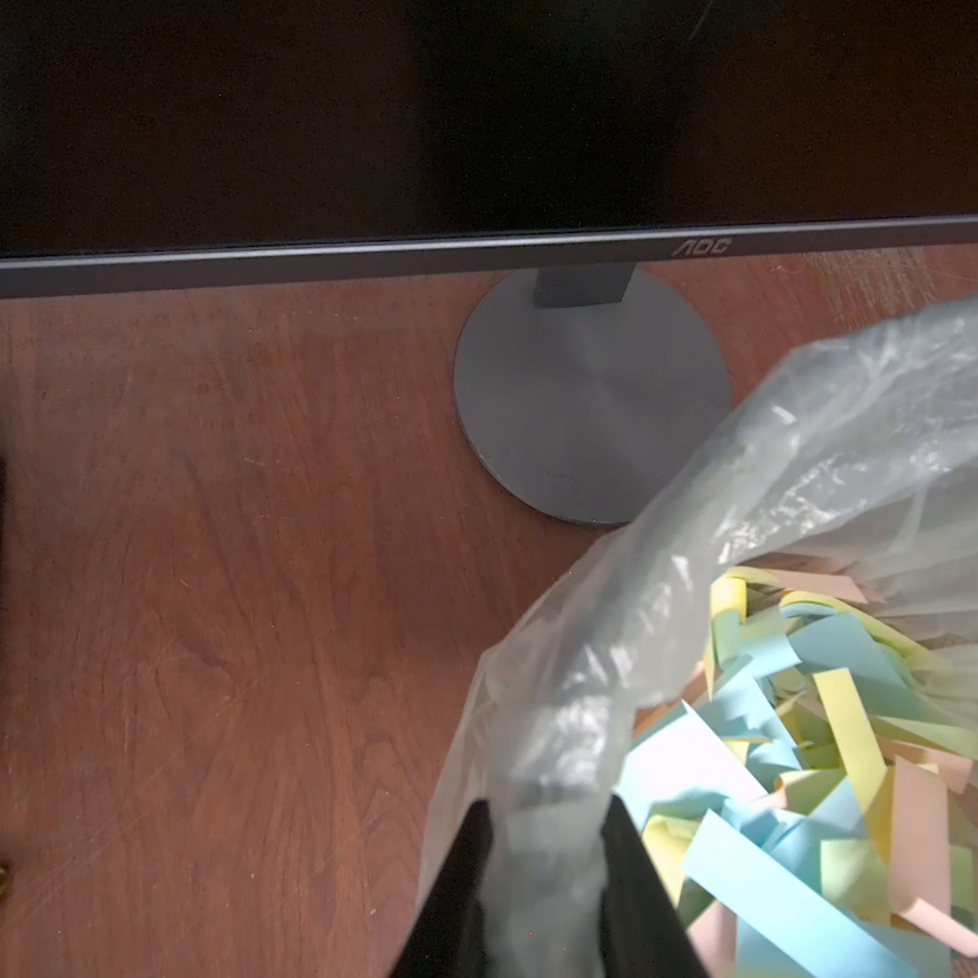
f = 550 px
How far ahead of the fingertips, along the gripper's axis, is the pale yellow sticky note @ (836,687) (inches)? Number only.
3.2
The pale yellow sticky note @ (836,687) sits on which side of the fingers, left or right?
right
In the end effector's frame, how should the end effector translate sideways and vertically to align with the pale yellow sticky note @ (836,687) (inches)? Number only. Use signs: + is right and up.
[3.9, -2.2]
